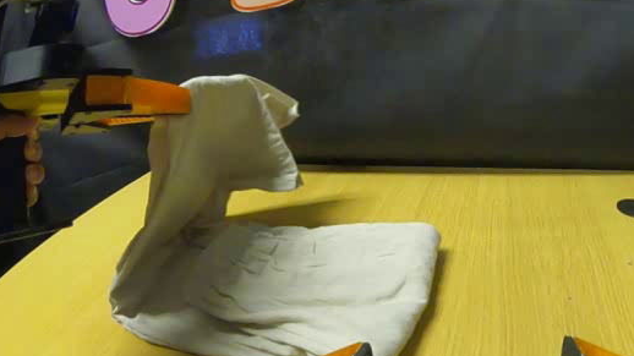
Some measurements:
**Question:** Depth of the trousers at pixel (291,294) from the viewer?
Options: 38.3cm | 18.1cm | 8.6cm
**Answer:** 38.3cm

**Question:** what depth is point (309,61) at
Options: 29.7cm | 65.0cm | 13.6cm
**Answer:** 65.0cm

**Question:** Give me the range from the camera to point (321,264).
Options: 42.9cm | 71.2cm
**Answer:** 42.9cm

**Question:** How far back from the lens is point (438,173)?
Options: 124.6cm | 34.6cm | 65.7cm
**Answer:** 65.7cm

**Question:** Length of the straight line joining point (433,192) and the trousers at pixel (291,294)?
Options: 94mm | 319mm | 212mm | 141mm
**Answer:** 319mm

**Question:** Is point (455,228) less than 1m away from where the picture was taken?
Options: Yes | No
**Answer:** Yes

